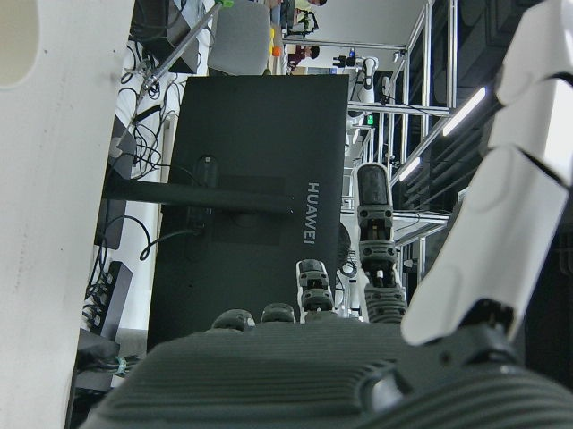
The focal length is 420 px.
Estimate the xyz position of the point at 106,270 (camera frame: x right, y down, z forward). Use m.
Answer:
(-0.322, 0.094, 0.740)

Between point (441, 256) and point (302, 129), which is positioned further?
point (302, 129)

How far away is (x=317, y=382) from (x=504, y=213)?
4.7 cm

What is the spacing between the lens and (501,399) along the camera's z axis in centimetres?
6.5

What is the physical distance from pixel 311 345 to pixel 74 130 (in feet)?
1.524

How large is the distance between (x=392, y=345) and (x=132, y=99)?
33.00 inches

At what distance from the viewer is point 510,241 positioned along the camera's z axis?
74 millimetres

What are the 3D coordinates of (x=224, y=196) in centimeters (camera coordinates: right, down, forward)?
(-10.7, -3.6, 70.0)

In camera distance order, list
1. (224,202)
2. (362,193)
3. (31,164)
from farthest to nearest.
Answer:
(224,202), (31,164), (362,193)

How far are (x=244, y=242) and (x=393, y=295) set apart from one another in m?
0.548

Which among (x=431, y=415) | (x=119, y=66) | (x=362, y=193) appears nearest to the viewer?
(x=431, y=415)

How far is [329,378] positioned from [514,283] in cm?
3.8

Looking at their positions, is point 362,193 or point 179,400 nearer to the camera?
point 179,400

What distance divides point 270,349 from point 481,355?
42 millimetres

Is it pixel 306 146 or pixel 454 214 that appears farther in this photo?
pixel 306 146

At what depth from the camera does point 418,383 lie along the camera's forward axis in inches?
2.95

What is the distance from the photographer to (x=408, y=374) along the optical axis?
76mm

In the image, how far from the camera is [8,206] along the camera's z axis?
1.207 ft

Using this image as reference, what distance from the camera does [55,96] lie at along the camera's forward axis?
1.401 ft

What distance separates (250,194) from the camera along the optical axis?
70.6cm

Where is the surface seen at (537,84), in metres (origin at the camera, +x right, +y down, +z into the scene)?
(0.050, -0.027, 0.082)

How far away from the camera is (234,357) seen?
0.089 metres

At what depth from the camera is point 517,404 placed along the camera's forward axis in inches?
2.53
